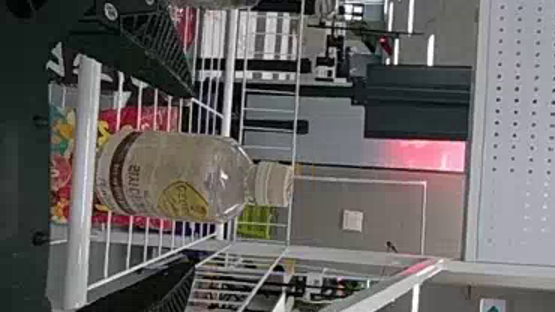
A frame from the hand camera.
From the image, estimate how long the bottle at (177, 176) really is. 12.4cm
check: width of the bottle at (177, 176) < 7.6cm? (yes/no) Yes
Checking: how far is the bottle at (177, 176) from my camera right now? 20.2cm
